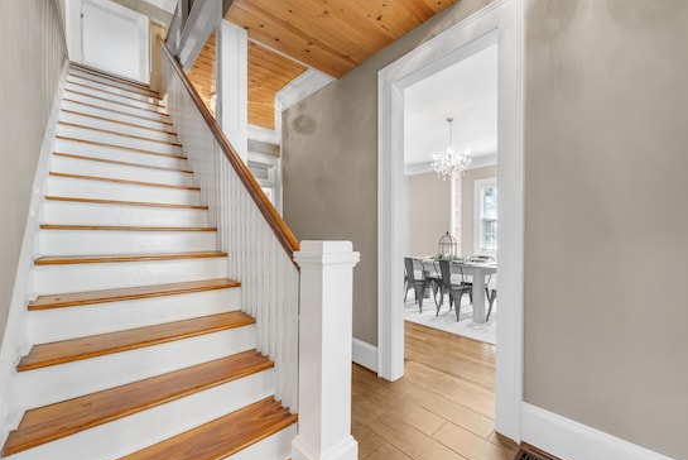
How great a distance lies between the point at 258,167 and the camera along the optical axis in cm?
447

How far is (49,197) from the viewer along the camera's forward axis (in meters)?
2.05

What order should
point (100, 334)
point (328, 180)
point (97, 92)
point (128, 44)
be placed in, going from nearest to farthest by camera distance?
1. point (100, 334)
2. point (328, 180)
3. point (97, 92)
4. point (128, 44)

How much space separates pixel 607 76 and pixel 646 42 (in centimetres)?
17

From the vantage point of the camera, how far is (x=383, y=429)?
189 cm

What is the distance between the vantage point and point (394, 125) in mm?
2559

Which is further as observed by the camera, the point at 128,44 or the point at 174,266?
the point at 128,44

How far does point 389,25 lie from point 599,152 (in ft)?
5.67

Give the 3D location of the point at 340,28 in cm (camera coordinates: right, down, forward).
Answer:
(-2, -155, 233)

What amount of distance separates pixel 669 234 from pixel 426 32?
1996mm

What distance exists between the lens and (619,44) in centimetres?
136

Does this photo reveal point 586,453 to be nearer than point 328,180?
Yes

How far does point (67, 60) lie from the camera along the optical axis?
413 cm

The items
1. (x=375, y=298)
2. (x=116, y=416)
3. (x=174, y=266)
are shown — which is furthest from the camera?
(x=375, y=298)

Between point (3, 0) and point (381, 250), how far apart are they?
7.77 ft

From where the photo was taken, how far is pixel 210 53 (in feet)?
10.1

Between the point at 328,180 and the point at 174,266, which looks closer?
the point at 174,266

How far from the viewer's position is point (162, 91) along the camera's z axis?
15.3 feet

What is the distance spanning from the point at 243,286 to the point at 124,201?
1.16 meters

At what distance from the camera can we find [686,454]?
1.21 m

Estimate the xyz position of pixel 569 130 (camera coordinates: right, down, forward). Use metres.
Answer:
(1.20, -0.52, 1.52)

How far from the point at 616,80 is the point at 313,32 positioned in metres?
2.03

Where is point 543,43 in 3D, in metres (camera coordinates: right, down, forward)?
(1.12, -1.04, 1.61)
